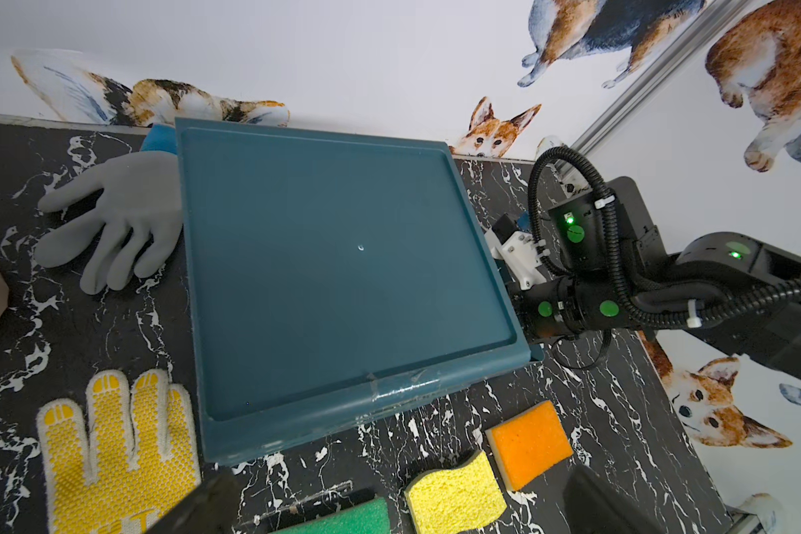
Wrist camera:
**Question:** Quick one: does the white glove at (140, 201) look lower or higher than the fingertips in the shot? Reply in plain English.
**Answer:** In the shot, the white glove at (140, 201) appears higher than the fingertips.

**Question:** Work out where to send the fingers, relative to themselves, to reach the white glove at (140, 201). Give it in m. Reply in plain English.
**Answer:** To bring the fingertips to the white glove, the gripper must move 0.291 m left, 0.006 m up and 0.311 m forward.

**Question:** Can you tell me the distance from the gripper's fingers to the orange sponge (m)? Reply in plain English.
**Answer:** Measured from the fingertips, the orange sponge is 0.405 m away.

